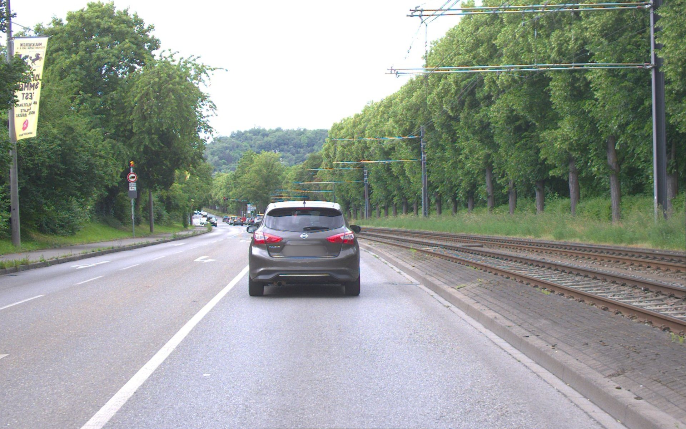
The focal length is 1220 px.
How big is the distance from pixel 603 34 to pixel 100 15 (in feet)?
138

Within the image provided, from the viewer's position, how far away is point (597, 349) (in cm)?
1065

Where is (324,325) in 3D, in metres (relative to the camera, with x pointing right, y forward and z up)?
(-0.19, 14.58, -1.37)

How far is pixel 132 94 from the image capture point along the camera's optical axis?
7766 cm

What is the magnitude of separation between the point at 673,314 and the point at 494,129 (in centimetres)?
6221

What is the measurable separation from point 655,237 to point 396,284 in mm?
17456

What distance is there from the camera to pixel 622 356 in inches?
395

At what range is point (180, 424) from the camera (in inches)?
324

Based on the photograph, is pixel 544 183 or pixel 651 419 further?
pixel 544 183

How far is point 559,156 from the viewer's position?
6331 cm

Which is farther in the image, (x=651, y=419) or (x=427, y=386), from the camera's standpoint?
(x=427, y=386)

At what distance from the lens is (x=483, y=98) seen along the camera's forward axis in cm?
7657

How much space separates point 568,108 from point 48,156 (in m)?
25.0

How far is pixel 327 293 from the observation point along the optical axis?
65.3 ft

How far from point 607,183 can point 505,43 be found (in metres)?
10.2

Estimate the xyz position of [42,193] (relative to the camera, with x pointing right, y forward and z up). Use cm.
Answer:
(-1154, 4735, 63)

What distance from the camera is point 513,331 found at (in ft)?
43.1

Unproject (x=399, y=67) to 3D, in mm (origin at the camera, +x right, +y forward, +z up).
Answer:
(1889, 39530, 4566)

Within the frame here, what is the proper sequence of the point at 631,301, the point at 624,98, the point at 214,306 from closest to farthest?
the point at 214,306, the point at 631,301, the point at 624,98

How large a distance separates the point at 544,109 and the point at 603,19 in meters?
16.4

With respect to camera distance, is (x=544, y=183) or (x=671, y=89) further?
(x=544, y=183)

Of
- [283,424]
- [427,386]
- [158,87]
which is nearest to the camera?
[283,424]

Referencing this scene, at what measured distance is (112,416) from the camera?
27.7ft
